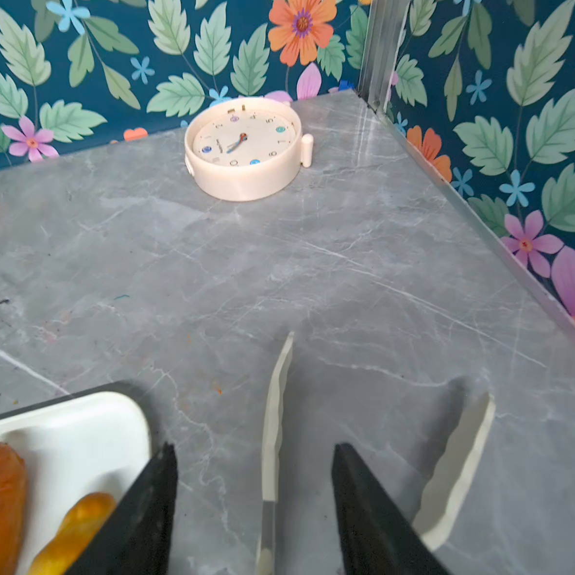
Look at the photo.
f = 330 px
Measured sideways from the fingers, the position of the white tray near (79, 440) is 11 centimetres to the left.
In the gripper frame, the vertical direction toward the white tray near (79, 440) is down.
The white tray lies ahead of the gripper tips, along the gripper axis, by 9 centimetres.
